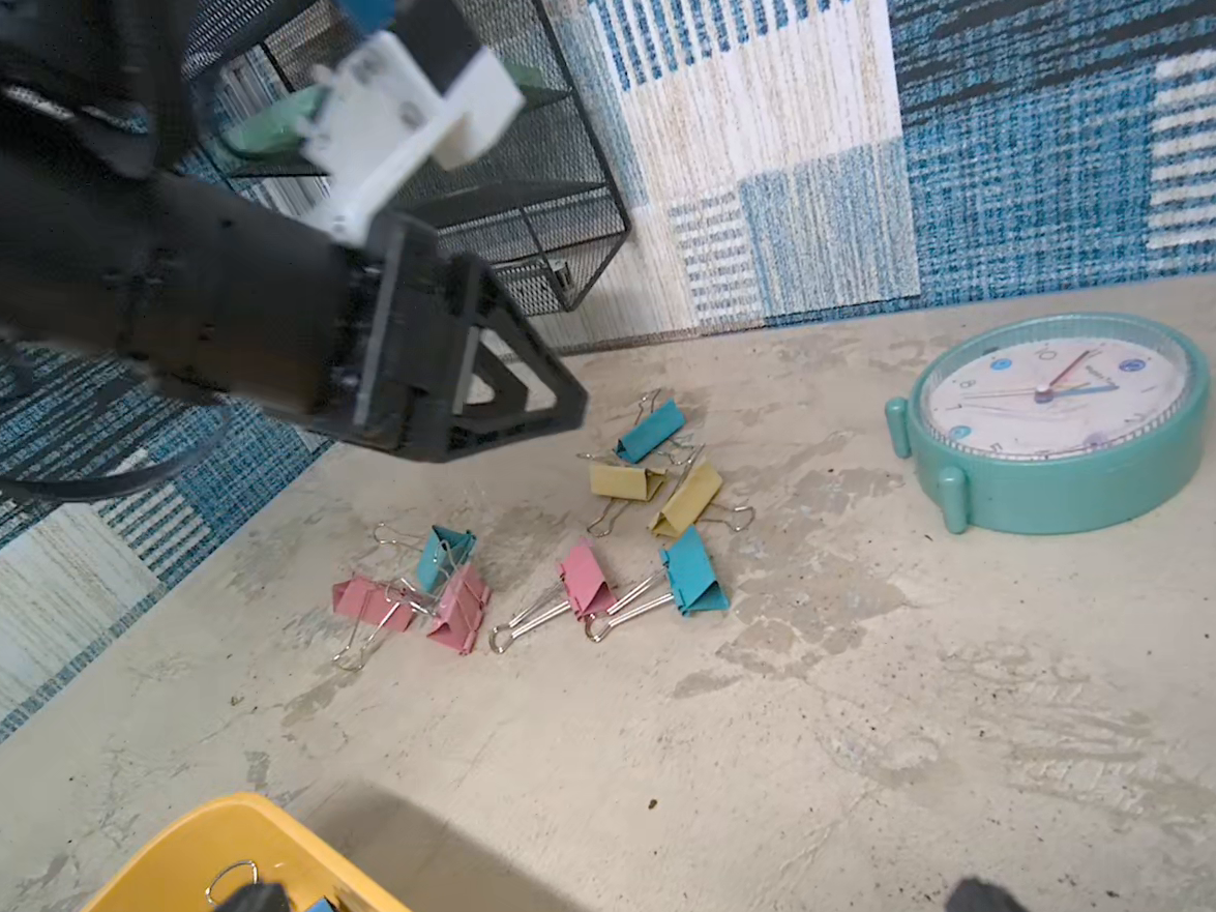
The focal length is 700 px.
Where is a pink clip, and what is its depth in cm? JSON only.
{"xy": [466, 596], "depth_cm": 43.9}
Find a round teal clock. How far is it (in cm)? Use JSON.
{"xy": [1053, 419], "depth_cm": 33.2}
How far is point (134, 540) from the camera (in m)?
0.704
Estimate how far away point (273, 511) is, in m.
0.728
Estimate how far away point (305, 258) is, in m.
0.216
